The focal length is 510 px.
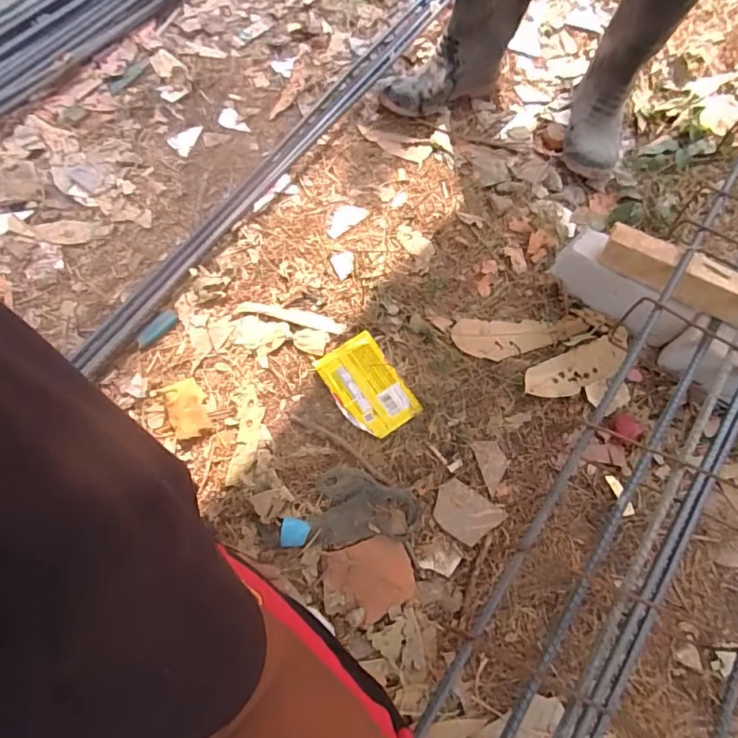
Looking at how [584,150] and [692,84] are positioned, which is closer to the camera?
[584,150]

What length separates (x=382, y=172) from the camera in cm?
88.4

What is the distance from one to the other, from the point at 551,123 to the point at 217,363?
29.29 inches

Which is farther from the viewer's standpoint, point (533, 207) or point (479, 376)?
point (533, 207)

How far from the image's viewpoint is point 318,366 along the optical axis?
2.407 ft

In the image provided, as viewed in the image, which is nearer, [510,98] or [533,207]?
[533,207]

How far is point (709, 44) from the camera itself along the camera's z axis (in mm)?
1054

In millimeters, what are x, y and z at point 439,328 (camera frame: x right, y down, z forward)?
(106, -62, 771)

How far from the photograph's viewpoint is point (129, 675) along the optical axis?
205 millimetres

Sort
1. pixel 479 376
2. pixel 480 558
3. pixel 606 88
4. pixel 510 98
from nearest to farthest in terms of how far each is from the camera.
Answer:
pixel 480 558
pixel 479 376
pixel 606 88
pixel 510 98

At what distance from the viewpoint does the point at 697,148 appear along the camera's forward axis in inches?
36.32

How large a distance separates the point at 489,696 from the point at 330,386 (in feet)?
1.382

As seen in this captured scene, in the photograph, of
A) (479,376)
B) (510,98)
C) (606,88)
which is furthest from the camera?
(510,98)

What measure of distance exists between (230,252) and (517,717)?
2.272ft

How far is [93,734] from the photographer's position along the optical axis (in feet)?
0.636

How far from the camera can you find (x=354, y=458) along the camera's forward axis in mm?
695

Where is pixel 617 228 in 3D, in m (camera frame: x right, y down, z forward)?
(0.338, -0.191, 0.695)

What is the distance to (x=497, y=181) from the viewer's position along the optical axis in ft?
2.917

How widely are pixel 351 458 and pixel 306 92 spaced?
0.666 m

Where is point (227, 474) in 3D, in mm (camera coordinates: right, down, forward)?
(-184, 137, 663)

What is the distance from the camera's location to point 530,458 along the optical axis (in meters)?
0.704

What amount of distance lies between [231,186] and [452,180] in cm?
37.4

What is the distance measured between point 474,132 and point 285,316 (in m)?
0.498
